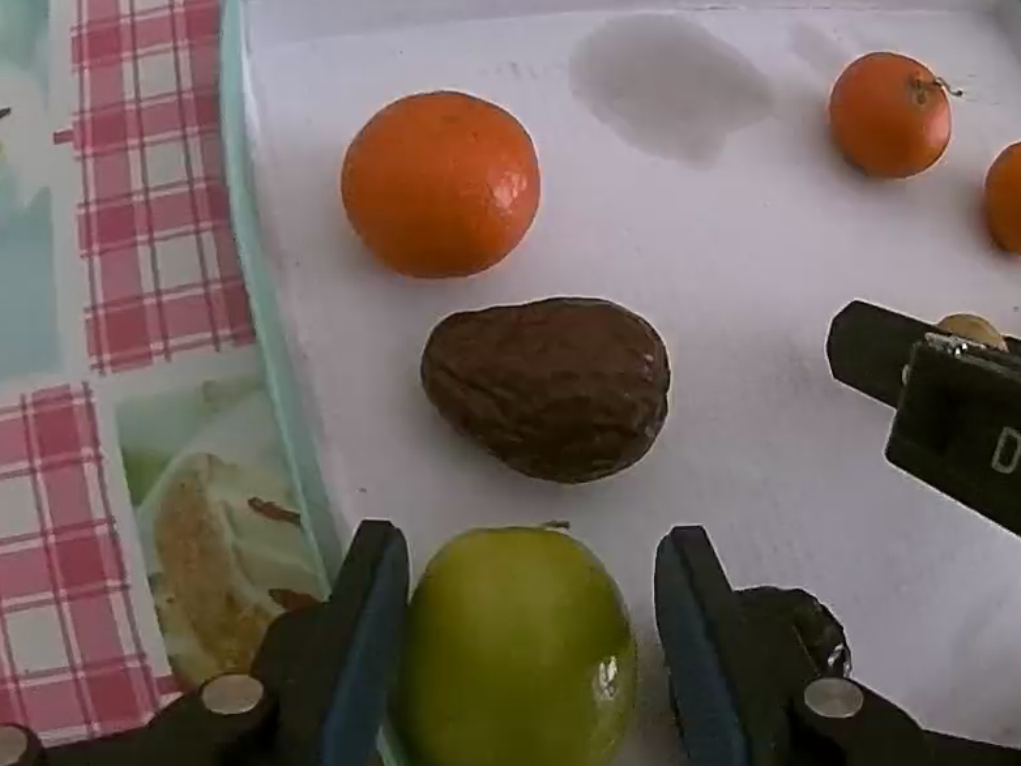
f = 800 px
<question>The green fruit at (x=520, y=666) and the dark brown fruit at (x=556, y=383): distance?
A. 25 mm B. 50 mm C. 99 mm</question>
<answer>B</answer>
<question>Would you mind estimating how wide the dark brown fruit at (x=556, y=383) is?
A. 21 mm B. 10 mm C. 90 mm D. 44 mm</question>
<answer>D</answer>
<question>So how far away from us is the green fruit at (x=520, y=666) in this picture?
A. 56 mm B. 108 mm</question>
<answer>B</answer>
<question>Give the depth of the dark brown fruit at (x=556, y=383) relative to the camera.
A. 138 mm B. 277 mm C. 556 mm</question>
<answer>A</answer>
